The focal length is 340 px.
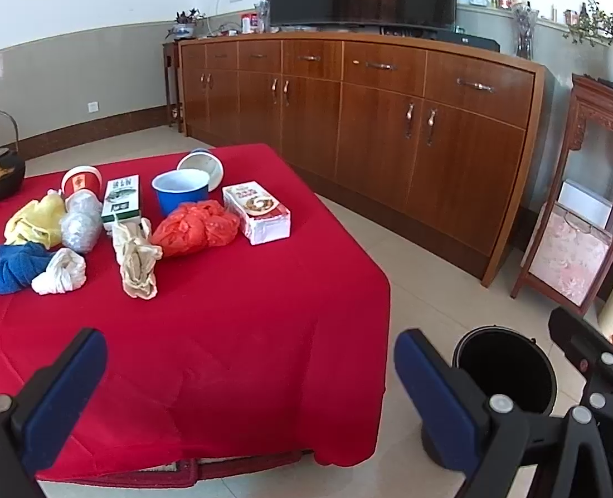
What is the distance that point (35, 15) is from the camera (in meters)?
1.483

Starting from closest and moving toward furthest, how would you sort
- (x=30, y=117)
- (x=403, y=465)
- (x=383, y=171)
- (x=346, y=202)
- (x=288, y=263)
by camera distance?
(x=288, y=263) < (x=403, y=465) < (x=383, y=171) < (x=346, y=202) < (x=30, y=117)

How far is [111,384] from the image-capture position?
317mm

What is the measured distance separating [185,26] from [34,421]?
9.775 feet

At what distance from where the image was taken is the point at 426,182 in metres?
1.189

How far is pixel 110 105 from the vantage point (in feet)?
7.621

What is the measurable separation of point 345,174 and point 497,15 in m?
1.024

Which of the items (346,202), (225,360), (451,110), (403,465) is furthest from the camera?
(346,202)

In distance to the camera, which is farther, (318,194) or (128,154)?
(128,154)

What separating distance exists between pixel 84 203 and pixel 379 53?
3.735 ft

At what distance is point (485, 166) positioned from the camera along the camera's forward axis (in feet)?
3.256

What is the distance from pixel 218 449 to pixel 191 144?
7.252ft

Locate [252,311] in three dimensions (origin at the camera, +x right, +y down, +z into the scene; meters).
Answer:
(-0.053, 0.062, 0.333)

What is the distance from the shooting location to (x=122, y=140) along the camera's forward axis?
7.824 ft

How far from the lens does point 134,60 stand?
7.455 feet

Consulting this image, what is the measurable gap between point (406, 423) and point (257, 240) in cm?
57.4

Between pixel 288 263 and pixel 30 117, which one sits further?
pixel 30 117

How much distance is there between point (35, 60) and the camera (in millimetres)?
1677

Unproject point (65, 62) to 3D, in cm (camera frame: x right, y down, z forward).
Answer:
(-182.0, -147.1, 186.5)

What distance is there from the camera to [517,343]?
1.966ft

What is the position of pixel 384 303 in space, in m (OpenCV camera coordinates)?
(0.090, 0.062, 0.382)

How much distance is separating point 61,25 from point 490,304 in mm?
3187

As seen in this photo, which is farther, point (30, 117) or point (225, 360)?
point (30, 117)
